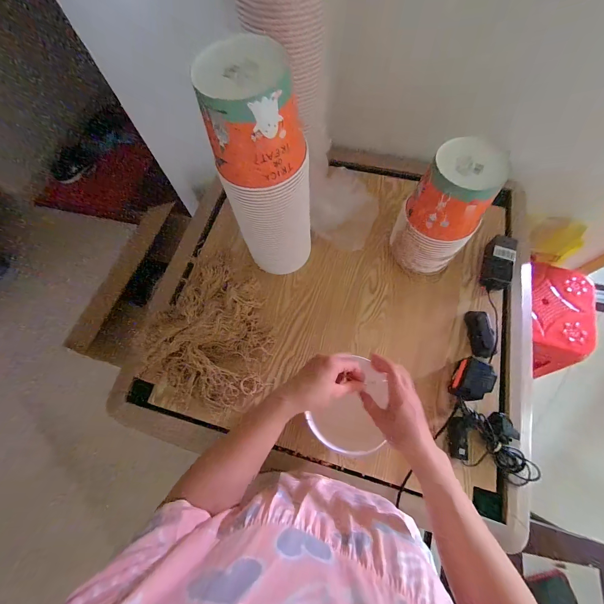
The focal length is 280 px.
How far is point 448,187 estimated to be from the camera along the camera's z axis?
49.6 cm

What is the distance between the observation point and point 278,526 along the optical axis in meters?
0.28

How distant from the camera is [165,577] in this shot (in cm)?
22.2

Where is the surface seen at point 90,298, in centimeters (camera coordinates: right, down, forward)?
(-41.3, -0.7, 54.1)

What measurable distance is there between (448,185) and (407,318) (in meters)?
0.31

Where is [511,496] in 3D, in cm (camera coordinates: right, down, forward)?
(39.8, 37.1, 52.8)

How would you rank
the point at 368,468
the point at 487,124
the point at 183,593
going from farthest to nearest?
the point at 487,124, the point at 368,468, the point at 183,593

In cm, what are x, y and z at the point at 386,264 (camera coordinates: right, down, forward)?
(21.7, -9.7, 71.2)

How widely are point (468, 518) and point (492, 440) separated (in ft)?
0.90

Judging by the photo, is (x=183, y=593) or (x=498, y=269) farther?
(x=498, y=269)

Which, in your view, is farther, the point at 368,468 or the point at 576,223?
the point at 576,223

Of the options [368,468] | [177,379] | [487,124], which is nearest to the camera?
[368,468]

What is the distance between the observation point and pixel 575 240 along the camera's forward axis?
93.5 centimetres

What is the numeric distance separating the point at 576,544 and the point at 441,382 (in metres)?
0.62

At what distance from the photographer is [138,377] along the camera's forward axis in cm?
62.9

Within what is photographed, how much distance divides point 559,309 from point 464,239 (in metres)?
0.46

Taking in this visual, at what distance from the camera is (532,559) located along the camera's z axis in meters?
0.78

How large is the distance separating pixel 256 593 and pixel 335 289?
55.8cm

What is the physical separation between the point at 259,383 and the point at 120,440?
1.101ft

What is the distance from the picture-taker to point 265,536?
0.27 metres

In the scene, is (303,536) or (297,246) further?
(297,246)

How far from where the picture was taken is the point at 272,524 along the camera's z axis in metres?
0.29

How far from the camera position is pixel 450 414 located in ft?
1.89
